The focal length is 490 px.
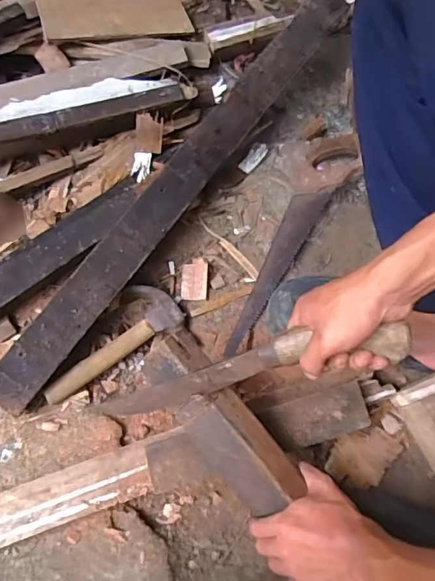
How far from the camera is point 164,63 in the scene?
841 mm

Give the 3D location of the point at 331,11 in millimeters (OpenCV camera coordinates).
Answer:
(202, -494, 869)

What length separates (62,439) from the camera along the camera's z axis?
2.162ft

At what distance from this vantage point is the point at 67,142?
2.586 feet

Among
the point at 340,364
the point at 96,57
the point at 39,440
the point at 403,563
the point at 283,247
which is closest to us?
the point at 403,563

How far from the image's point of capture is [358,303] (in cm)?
39.9

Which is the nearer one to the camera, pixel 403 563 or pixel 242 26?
pixel 403 563

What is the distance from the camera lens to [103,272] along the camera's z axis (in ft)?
2.211

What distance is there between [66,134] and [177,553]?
62.1cm

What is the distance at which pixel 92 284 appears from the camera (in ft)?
2.192

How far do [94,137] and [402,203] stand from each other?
1.631ft

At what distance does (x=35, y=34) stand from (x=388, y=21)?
25.52 inches

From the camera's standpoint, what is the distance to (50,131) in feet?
2.461

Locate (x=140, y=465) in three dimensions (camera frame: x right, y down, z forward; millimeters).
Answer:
(-96, 218, 616)

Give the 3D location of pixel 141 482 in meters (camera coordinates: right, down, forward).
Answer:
(-0.094, 0.237, 0.612)

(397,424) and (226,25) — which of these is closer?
(397,424)

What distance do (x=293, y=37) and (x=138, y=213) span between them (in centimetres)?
41.3

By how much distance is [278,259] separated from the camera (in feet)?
2.511

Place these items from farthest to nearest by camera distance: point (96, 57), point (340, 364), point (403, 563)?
point (96, 57) > point (340, 364) > point (403, 563)

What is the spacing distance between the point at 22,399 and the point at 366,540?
431mm

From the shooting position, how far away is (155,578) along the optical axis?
606mm

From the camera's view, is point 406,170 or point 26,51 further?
point 26,51

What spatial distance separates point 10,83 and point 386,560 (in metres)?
0.841
